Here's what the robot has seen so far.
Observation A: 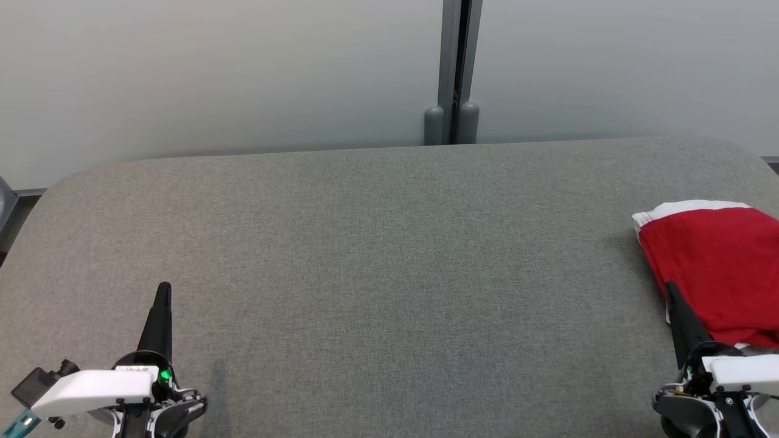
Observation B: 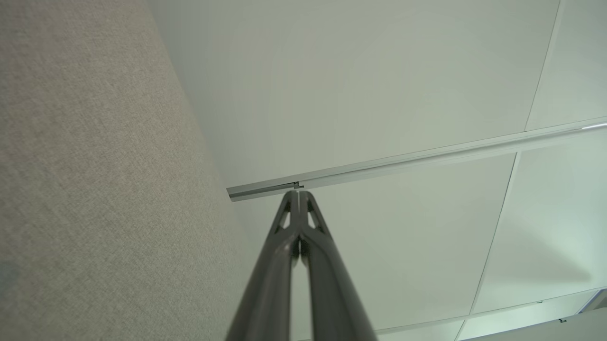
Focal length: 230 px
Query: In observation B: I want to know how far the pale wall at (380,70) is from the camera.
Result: Around 538 mm
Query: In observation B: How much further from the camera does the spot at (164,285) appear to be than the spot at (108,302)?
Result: Around 52 mm
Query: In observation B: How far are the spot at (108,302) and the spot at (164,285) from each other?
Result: Around 55 mm
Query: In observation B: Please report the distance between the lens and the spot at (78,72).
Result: Around 156 mm
